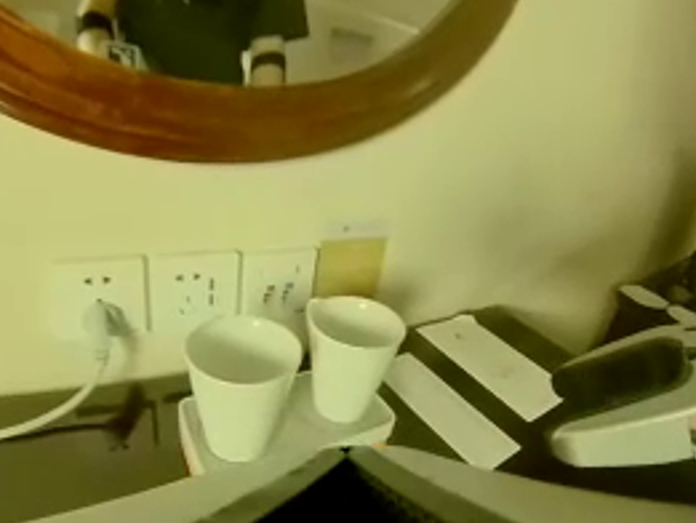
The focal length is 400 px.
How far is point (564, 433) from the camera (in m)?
0.186
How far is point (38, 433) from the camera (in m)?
0.297
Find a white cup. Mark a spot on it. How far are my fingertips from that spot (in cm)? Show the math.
Where the fingertips would meet: at (373, 426), depth ≈ 11.0 cm
White cup: at (246, 361), depth ≈ 31.1 cm
Forward = object depth − fingertip depth = 31.1 − 11.0 = 20.1 cm
Right of the fingertips ≈ -8.7 cm
Down from the fingertips ≈ 4.4 cm
Distance = √(forward² + right² + down²) = √(20.1² + (-8.7)² + 4.4²) = 22.3 cm
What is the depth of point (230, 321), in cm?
30.9
